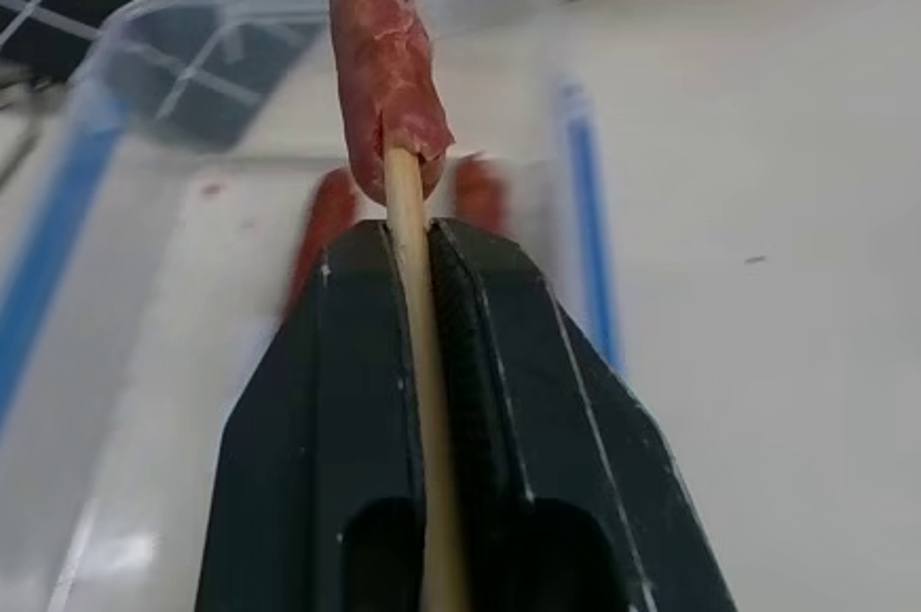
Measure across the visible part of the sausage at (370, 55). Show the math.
Actual size: about 1.5 cm
Endpoints: (336, 63), (429, 43)
Size in pixels = sqrt((429 - 336)^2 + (63 - 43)^2) = 95 px
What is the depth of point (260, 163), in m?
0.285
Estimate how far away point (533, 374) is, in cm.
6.7
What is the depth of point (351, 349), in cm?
6.9
